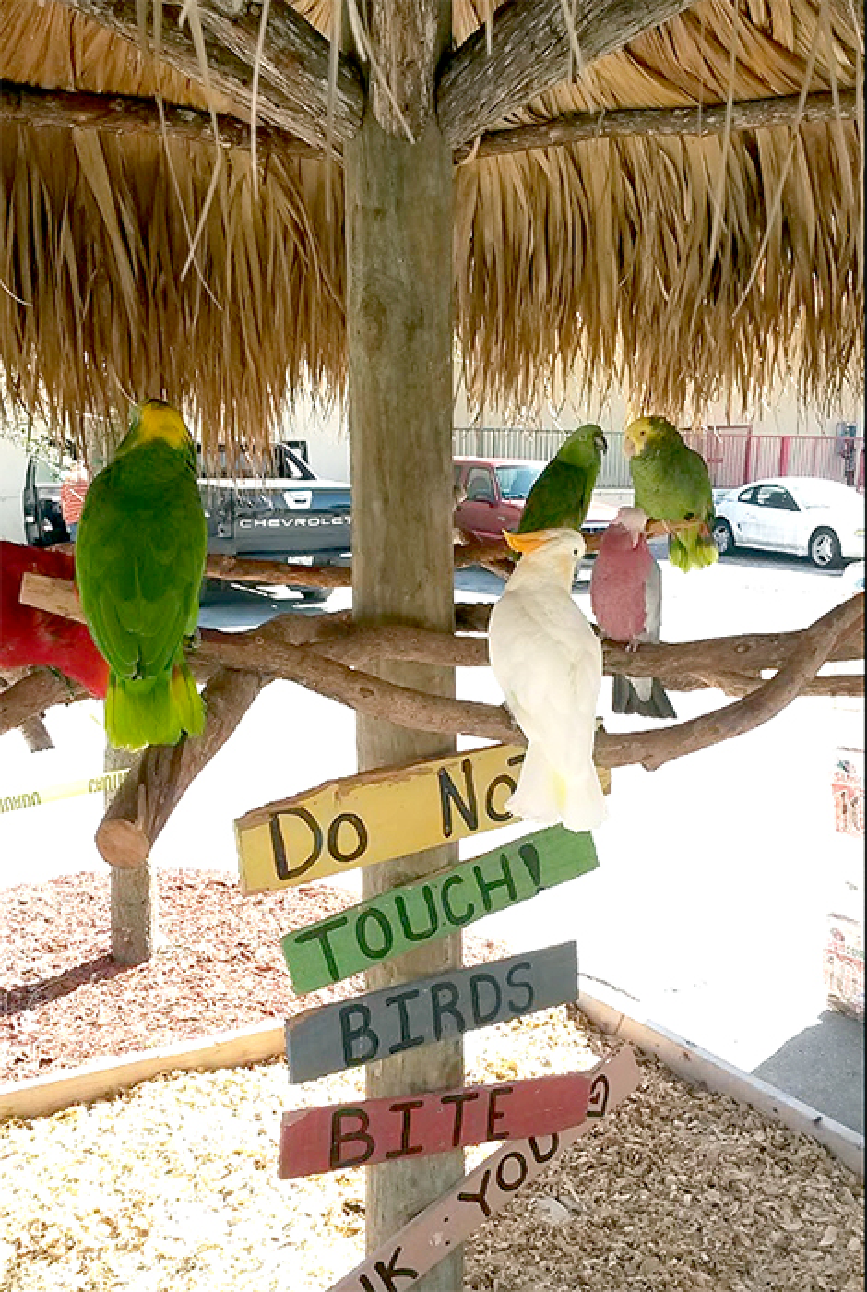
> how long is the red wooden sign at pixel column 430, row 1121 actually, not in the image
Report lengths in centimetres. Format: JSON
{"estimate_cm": 40.8}
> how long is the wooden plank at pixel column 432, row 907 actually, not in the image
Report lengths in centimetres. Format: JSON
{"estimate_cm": 40.2}
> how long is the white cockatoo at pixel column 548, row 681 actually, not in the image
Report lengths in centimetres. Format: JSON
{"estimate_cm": 31.5}
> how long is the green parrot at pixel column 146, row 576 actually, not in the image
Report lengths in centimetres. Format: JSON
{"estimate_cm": 38.7}
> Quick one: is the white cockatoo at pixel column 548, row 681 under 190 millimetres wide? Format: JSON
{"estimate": true}
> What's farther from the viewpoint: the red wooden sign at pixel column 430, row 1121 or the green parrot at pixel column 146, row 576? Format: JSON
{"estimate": "red wooden sign"}
